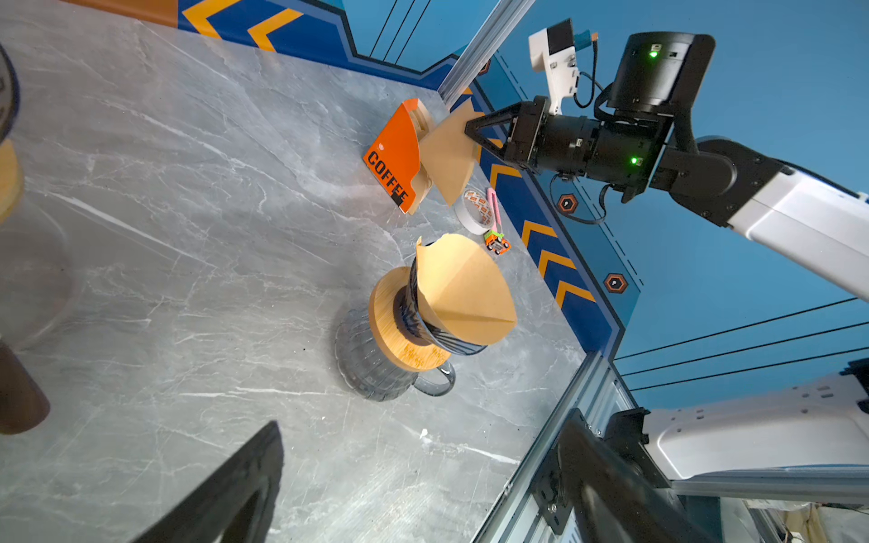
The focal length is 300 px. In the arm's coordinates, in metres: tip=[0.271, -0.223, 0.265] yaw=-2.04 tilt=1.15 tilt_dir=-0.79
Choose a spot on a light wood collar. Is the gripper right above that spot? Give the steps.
Light wood collar: pixel (383, 319)
Spot straight below the gripper: (250, 469)
Offset right in the picture ≈ 0.060 m
Offset up in the picture ≈ 0.105 m
Picture right, in the arm's axes = (cos(yaw), sin(yaw)) = (cos(-2.04), sin(-2.04)) = (-0.452, -0.892)
Picture up, in the arm's axes = (-sin(yaw), cos(yaw)) = (0.892, -0.452)
Move = offset right * picture right + offset up * picture up = 0.060 * (-0.452, -0.892) + 0.105 * (0.892, -0.452) = (0.067, -0.101) m
Goal = tip + move = (0.271, -0.223) + (0.067, -0.101) = (0.338, -0.324) m
Length of the move = sqrt(0.067^2 + (-0.101)^2) = 0.121 m
Lined up (within 0.02 m)? 0.121 >= 0.02, so no
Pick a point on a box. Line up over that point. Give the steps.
Box: pixel (393, 150)
Spot straight below the gripper: (250, 469)
Offset right in the picture ≈ 0.081 m
Offset up in the picture ≈ 0.391 m
Picture right, in the arm's axes = (cos(yaw), sin(yaw)) = (cos(-2.04), sin(-2.04)) = (-0.452, -0.892)
Picture up, in the arm's axes = (-sin(yaw), cos(yaw)) = (0.892, -0.452)
Move = offset right * picture right + offset up * picture up = 0.081 * (-0.452, -0.892) + 0.391 * (0.892, -0.452) = (0.312, -0.249) m
Goal = tip + move = (0.271, -0.223) + (0.312, -0.249) = (0.583, -0.472) m
Length of the move = sqrt(0.312^2 + (-0.249)^2) = 0.399 m
Already lined up (within 0.02 m)? 0.399 >= 0.02, so no
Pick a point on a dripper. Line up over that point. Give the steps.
Dripper: pixel (417, 306)
Spot straight below the gripper: (250, 469)
Offset right in the picture ≈ 0.058 m
Offset up in the picture ≈ 0.094 m
Picture right, in the arm's axes = (cos(yaw), sin(yaw)) = (cos(-2.04), sin(-2.04)) = (-0.452, -0.892)
Picture up, in the arm's axes = (-sin(yaw), cos(yaw)) = (0.892, -0.452)
Move = offset right * picture right + offset up * picture up = 0.058 * (-0.452, -0.892) + 0.094 * (0.892, -0.452) = (0.058, -0.094) m
Goal = tip + move = (0.271, -0.223) + (0.058, -0.094) = (0.329, -0.317) m
Length of the move = sqrt(0.058^2 + (-0.094)^2) = 0.110 m
Already lined up (within 0.02 m)? 0.110 >= 0.02, so no
